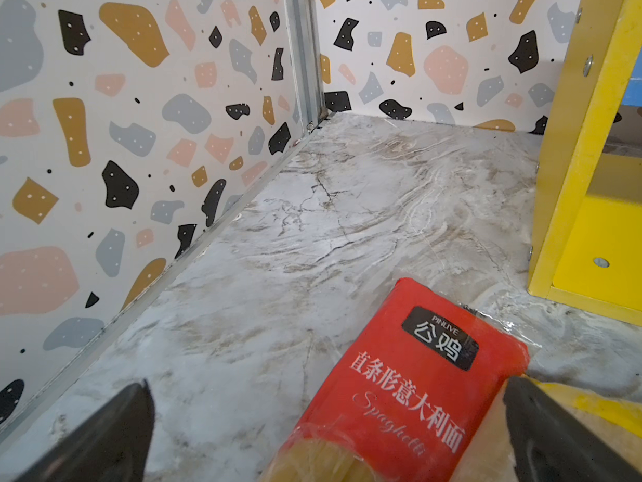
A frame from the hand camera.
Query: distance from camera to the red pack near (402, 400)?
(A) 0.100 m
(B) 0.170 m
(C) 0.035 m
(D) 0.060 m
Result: (B) 0.170 m
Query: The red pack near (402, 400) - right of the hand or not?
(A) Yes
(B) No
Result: (A) Yes
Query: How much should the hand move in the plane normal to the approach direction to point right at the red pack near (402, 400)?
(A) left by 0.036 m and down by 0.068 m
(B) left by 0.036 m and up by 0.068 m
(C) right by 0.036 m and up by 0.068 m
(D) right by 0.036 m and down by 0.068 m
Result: (D) right by 0.036 m and down by 0.068 m
